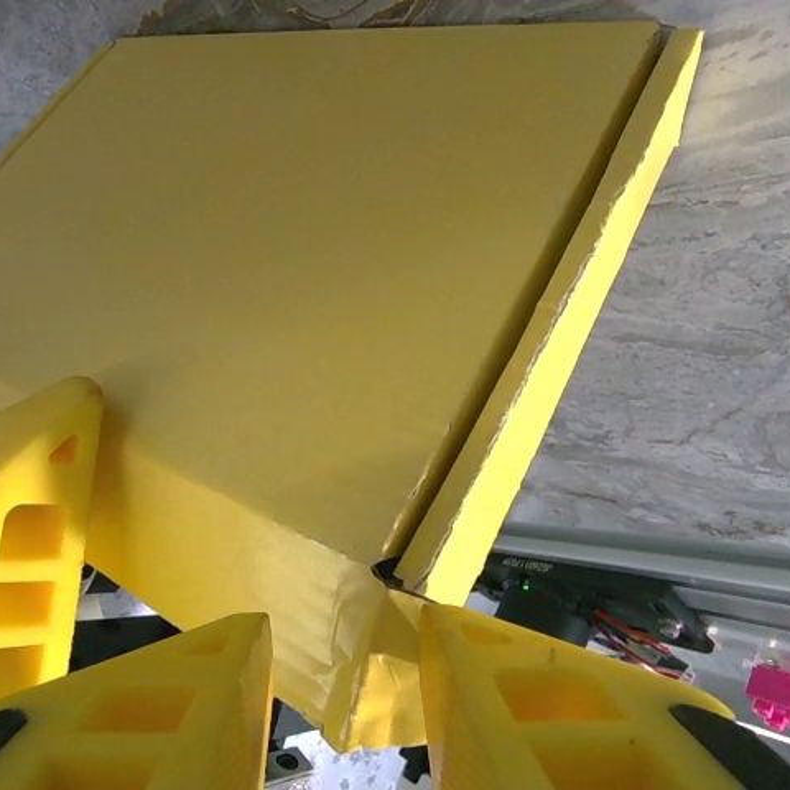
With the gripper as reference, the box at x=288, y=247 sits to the left.
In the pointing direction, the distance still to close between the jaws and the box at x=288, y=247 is 3 in.
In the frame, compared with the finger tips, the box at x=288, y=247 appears higher.
